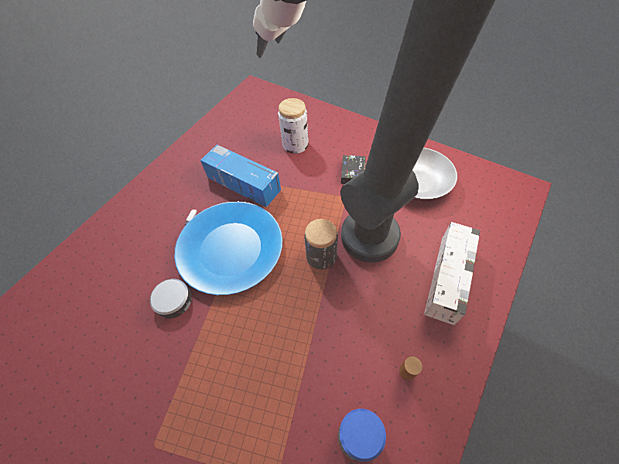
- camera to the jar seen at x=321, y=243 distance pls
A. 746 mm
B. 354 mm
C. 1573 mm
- A
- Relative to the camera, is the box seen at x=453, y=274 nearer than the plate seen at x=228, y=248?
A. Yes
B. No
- A
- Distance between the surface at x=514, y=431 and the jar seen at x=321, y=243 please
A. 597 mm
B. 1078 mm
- B
